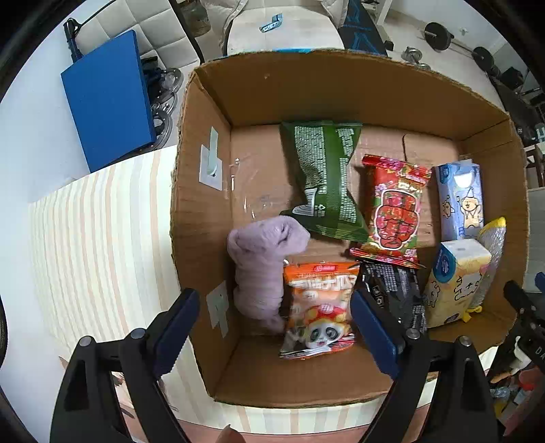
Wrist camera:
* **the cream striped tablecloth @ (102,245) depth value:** 24 cm
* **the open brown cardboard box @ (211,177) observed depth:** 16 cm
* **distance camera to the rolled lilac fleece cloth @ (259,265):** 17 cm
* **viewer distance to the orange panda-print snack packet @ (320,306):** 17 cm
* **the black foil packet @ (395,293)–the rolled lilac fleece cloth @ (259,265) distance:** 13 cm
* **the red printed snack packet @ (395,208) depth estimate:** 18 cm
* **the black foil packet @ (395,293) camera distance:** 17 cm
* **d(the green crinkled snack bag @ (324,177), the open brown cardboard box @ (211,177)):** 9 cm
